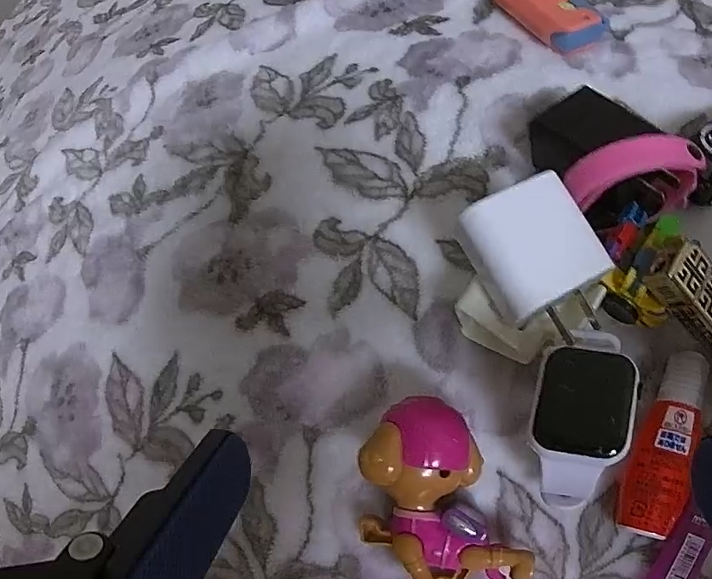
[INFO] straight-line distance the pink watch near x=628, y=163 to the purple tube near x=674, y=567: 0.160m.
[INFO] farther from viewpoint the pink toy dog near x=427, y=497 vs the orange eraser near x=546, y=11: The orange eraser.
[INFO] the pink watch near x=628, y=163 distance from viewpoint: 0.177m.
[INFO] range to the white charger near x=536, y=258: 0.166m.
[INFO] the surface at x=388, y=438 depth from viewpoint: 0.177m.
